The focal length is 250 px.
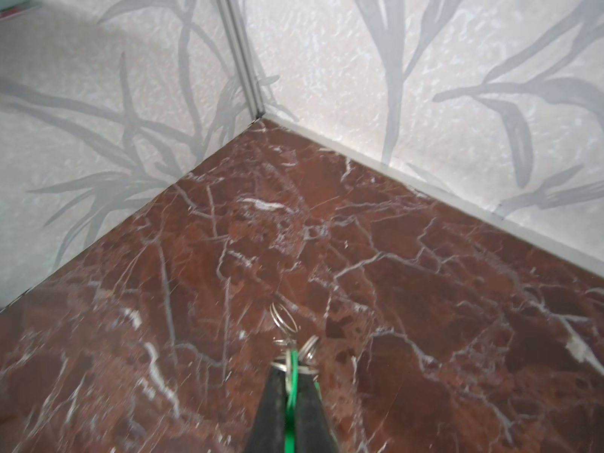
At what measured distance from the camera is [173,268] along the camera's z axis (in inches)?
17.14

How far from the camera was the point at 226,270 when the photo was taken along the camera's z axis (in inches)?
16.48

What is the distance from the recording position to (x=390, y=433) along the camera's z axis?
0.911ft

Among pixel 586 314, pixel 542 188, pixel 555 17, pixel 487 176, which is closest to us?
pixel 555 17

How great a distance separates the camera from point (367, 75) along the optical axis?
442mm

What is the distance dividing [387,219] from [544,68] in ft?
0.777

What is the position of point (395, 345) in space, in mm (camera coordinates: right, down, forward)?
(114, 139, 325)

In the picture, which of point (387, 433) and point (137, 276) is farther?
point (137, 276)

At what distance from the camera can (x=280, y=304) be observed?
0.374m

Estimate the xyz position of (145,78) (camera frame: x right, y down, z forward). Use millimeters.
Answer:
(-319, -283, 501)

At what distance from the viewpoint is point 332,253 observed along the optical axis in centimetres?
41.1

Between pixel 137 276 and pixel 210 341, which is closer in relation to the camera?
pixel 210 341

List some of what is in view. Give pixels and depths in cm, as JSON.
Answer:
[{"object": "keys", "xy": [292, 376], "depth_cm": 8.5}]

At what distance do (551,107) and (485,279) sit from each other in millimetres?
203

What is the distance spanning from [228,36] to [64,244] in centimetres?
56.9

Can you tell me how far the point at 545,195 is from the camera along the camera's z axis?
0.371 m

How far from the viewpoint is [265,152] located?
0.582 metres

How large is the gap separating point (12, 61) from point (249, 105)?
17.93 inches
